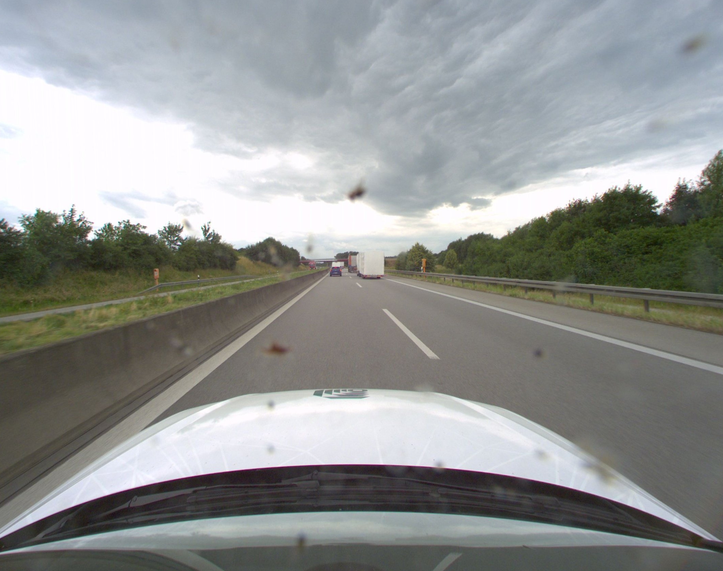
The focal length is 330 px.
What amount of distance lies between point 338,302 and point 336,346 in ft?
24.4

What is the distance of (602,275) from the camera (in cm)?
3385

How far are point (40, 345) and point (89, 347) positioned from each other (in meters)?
0.42

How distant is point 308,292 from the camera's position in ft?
63.3

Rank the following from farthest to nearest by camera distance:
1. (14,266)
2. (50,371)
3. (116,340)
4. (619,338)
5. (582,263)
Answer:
(582,263)
(14,266)
(619,338)
(116,340)
(50,371)

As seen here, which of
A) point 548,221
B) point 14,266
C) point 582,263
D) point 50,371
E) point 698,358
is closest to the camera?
point 50,371

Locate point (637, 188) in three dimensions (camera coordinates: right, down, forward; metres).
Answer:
(34.33, -12.11, 43.72)

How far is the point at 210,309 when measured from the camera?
663cm

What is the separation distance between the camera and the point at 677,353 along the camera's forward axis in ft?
19.4

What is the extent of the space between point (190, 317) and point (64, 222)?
30670mm

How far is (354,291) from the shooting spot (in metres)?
19.4

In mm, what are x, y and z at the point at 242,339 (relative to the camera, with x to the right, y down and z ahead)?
(-2511, 1115, 6817)

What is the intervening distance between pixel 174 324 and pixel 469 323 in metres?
6.78

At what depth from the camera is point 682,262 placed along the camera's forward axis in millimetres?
27414

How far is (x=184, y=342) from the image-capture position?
5.34 meters

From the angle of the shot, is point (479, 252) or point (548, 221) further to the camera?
point (479, 252)

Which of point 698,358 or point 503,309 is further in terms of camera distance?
point 503,309

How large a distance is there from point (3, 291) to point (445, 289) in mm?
19125

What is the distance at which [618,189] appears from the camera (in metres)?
44.7

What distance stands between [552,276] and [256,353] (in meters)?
42.1

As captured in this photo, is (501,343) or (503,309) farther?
(503,309)

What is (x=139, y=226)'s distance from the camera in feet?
112

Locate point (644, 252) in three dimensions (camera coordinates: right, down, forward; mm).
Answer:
(26630, -3253, 33504)
